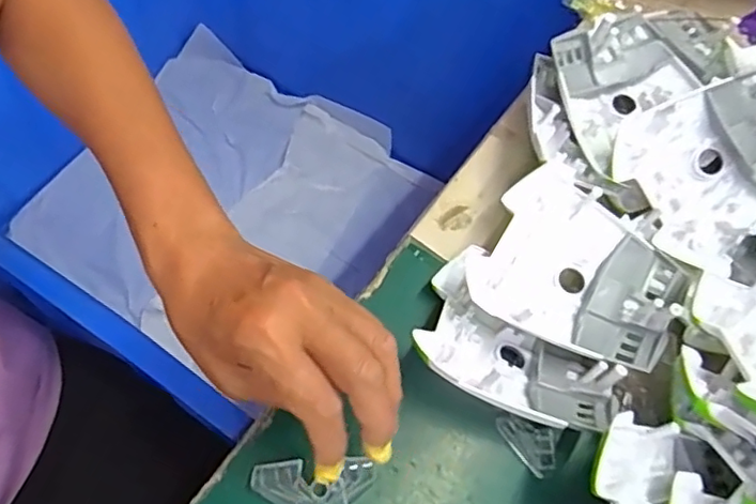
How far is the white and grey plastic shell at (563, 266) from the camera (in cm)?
35.1
